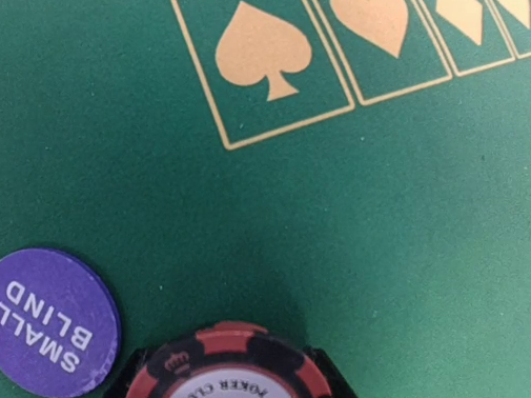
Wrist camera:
What's the distance from the claw tips to the purple SMALL BLIND button seen at (47,321)?
Answer: about 5.3 cm
From the wrist camera view, how far is the red-and-black striped poker chip seen at (230,384) from the fingertips?
Answer: about 3.5 cm
